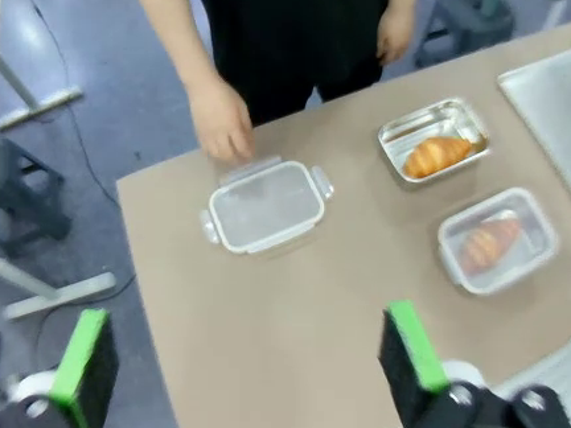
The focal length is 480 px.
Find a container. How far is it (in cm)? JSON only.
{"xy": [533, 250], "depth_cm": 71.8}
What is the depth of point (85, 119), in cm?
213.9
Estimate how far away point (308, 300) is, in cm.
75.1
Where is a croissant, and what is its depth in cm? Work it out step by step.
Position in the image: (439, 152)
Edge pixels: (429, 139), (442, 170)
Apparent size = √((442 - 429)² + (170 - 139)²) = 34 px
Real size ≈ 5.8 cm
Distance from the camera = focal length · real size / apparent size = 480 · 5.8 / 34 = 81.9 cm
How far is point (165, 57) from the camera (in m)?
2.238
